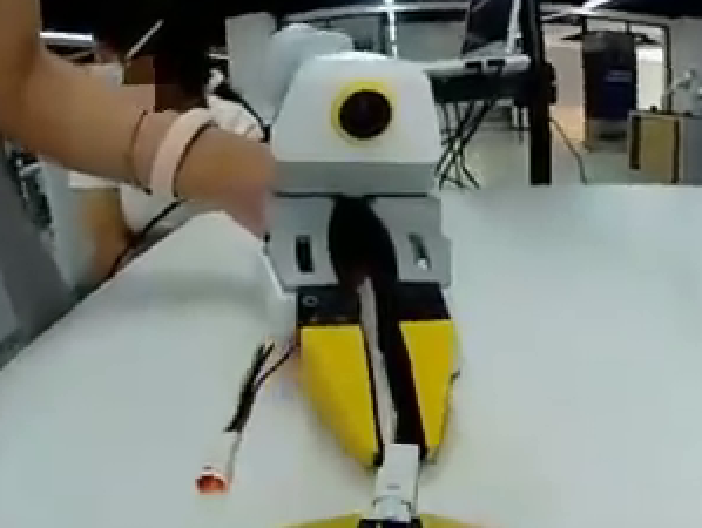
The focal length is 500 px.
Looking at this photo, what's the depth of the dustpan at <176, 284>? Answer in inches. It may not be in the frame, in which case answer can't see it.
can't see it
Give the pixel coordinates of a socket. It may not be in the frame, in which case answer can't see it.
<395, 482>
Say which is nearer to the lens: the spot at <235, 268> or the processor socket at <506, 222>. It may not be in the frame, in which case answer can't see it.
can't see it
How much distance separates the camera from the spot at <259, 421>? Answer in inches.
The distance from the camera to the spot at <259, 421> is 7.2 in.
